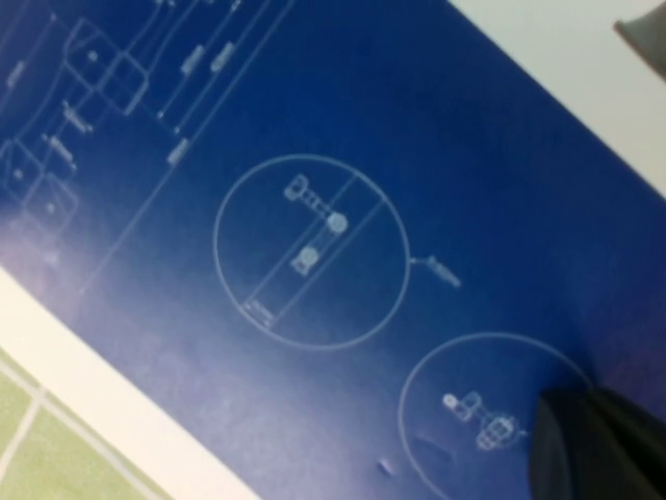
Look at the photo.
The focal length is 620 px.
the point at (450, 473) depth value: 0.13 meters
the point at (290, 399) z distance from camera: 0.14 meters
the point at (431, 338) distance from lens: 0.13 meters
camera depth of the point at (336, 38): 0.12 meters
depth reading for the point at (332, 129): 0.12 meters
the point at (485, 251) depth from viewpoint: 0.12 meters
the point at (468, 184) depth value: 0.12 meters
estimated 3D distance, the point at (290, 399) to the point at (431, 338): 0.03 meters
